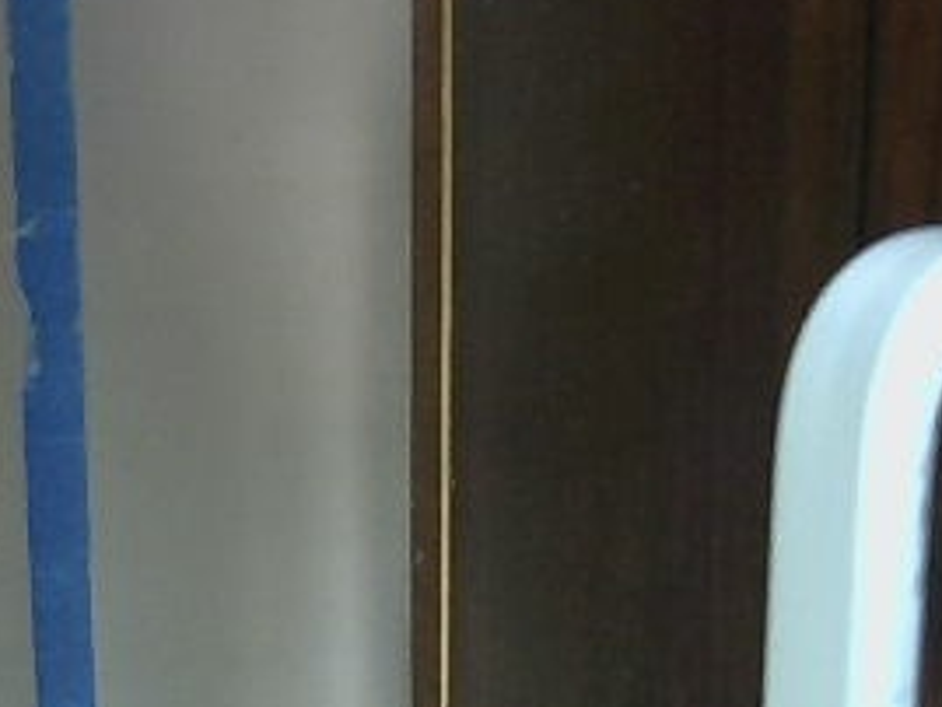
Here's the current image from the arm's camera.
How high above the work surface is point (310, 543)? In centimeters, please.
Approx. 0.0 cm.
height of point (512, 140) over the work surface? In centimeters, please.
Approx. 4.0 cm.
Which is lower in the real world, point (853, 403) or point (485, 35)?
Point (485, 35).
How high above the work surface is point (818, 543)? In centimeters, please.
Approx. 15.6 cm.
